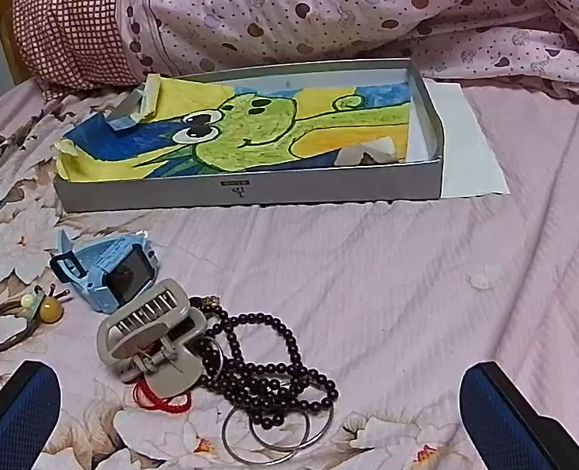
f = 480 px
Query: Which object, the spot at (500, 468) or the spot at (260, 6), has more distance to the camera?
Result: the spot at (260, 6)
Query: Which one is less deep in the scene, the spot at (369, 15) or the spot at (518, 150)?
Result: the spot at (518, 150)
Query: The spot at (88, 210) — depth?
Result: 41.3 centimetres
